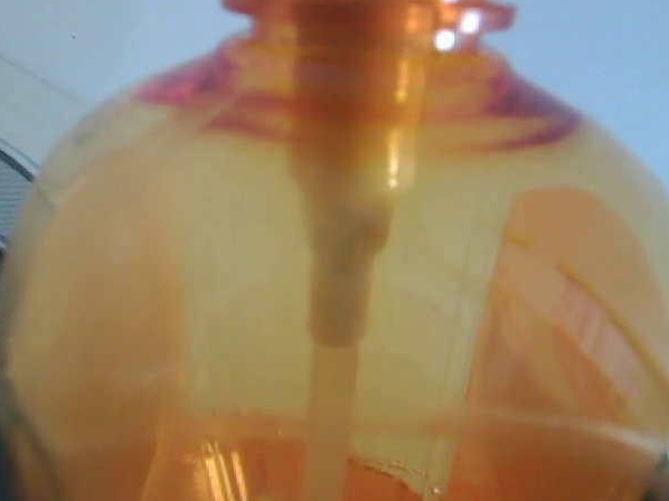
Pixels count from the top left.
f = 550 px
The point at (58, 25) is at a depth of 420 mm.
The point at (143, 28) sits 411 mm from the camera.
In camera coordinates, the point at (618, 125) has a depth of 385 mm.
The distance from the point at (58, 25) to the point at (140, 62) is 67 mm.
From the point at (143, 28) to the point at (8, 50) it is 118 mm.
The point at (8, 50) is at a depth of 435 mm.
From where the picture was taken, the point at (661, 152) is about 388 mm away.
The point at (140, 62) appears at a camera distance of 423 mm.
